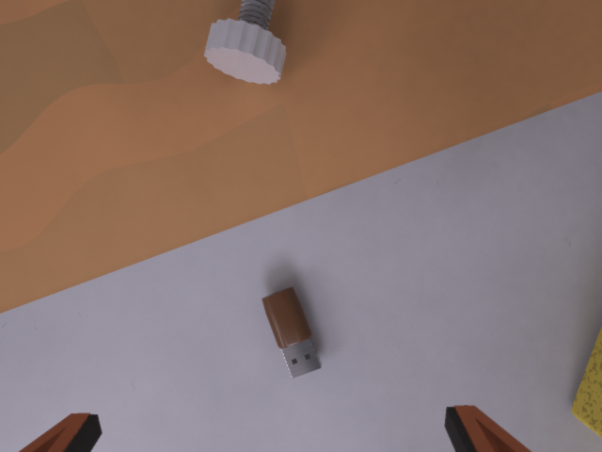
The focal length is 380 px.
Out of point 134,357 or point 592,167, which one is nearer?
point 592,167

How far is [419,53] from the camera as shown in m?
0.147

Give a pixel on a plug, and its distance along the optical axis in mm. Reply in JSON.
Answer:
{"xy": [292, 331], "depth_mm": 140}

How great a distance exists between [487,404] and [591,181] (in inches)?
3.53

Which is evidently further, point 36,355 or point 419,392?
point 36,355

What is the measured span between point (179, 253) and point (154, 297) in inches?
0.82

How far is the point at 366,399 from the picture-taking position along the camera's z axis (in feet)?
0.477

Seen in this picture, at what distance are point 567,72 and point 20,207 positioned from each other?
22.9cm

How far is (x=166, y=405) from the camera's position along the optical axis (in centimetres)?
15.6

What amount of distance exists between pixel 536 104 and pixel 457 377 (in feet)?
0.347

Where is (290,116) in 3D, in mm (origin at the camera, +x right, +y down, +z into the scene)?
(-4, -44, 153)

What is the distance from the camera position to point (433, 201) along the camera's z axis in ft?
0.474

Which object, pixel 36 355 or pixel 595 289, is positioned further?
pixel 36 355

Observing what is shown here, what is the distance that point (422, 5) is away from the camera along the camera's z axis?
147 mm

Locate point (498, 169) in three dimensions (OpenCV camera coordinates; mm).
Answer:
(74, -21, 142)

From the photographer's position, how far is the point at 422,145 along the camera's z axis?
0.478ft

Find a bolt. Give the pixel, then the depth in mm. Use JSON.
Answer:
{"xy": [247, 44], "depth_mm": 128}

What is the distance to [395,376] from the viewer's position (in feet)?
0.473

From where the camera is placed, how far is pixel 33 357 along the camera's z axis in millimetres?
164
